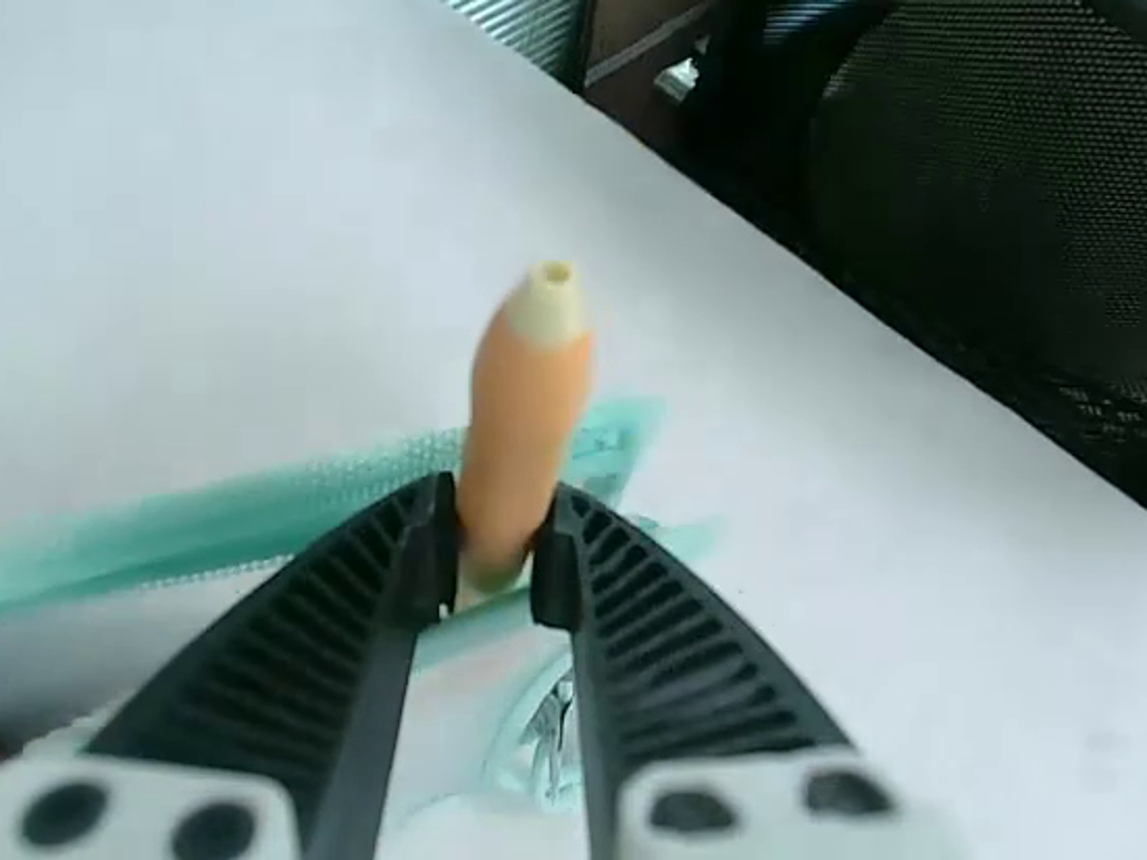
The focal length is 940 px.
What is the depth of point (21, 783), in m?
0.075
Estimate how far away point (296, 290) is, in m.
0.389
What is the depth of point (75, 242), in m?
0.378
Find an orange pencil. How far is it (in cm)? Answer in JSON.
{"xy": [531, 365], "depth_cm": 11.6}
